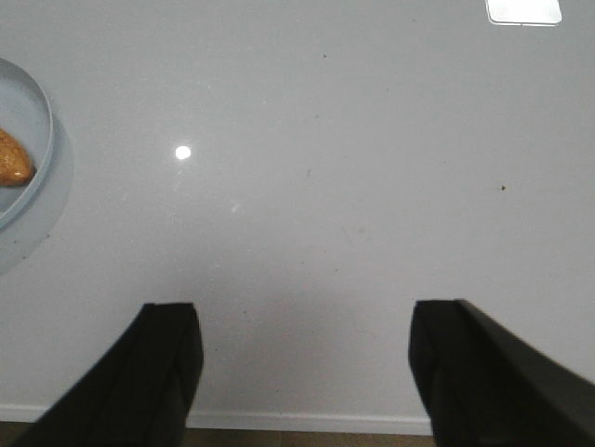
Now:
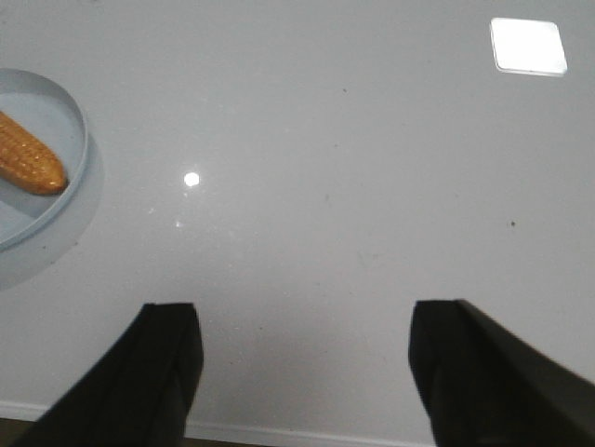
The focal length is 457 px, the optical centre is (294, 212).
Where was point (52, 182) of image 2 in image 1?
[17, 172]
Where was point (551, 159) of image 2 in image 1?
[542, 117]
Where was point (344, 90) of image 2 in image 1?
[323, 55]
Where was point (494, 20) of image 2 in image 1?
out of view
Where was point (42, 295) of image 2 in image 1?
[18, 292]
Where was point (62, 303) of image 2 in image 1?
[40, 299]
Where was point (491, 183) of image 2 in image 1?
[479, 147]
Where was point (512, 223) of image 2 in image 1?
[502, 188]
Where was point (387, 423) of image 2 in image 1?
[380, 400]
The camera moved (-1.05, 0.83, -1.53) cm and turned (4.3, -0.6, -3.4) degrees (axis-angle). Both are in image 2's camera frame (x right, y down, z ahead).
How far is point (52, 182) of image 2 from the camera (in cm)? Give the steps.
Same point in image 1: (17, 172)
Lens distortion: small
Without the rotation = (17, 172) rotated by (-4.3, 0.6, 3.4) degrees = (27, 191)
Shift in x = 27 - 52 = -25 px
Pixels from centre = 27 - 294 = -267 px
Depth = (focal length * move right - pixels from centre * move ahead) / shift = (457 * (-1.05) - (-267) * (-1.53)) / (-25) = (-479.85 - 408.51) / (-25) = -888.36 / (-25) = 35.5 cm
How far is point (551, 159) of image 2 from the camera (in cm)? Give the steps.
Same point in image 1: (542, 117)
Lens distortion: small
Without the rotation = (542, 117) rotated by (-4.3, 0.6, 3.4) degrees = (550, 167)
Shift in y = 167 - 159 = 8 px, too small to triangulate
Depth ≈ 40.4 cm
